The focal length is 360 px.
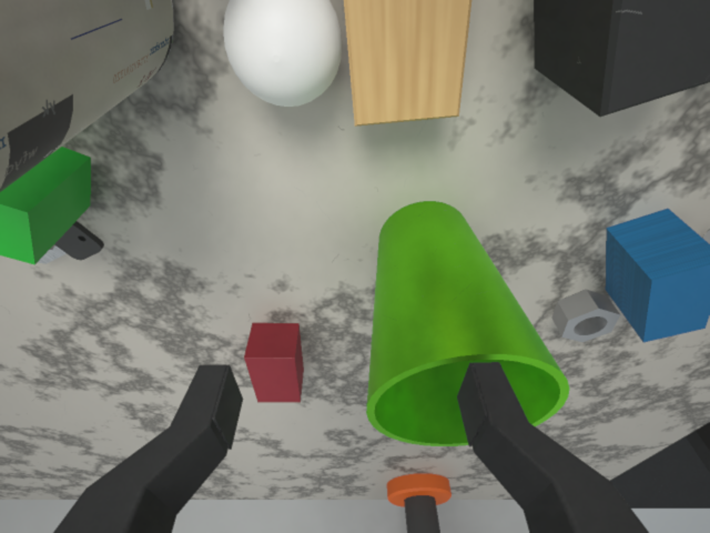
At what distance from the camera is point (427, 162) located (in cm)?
17.3

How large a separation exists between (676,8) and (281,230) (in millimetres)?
170

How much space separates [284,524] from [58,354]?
0.431 meters

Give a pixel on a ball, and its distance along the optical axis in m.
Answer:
(283, 48), 0.106 m

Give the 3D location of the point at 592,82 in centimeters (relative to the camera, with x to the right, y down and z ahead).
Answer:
(7.0, -5.4, 10.6)

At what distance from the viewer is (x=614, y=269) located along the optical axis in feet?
0.694

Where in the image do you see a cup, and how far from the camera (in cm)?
(445,324), 11.9 cm

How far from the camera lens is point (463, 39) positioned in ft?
0.375

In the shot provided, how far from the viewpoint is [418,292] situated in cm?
13.6

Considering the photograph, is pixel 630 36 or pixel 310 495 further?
pixel 310 495

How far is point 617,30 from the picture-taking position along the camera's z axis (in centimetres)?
9.1

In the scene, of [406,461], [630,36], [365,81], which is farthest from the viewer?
[406,461]

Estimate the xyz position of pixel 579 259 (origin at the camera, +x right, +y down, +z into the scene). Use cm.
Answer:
(13.7, -0.4, 21.8)

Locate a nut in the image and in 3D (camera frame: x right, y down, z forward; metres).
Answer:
(581,310), at (0.146, 0.028, 0.230)

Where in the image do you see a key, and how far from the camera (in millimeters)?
(74, 244), 200 millimeters

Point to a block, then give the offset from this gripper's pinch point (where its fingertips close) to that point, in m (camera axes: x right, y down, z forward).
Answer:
(275, 362), offset (-0.052, 0.028, 0.128)

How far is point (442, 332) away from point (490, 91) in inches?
4.16

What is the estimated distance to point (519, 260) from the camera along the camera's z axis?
0.218 metres

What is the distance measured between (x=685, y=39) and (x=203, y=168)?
179mm

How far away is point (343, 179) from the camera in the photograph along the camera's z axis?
0.587ft

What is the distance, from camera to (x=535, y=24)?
5.24 inches

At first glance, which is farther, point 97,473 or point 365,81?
point 97,473
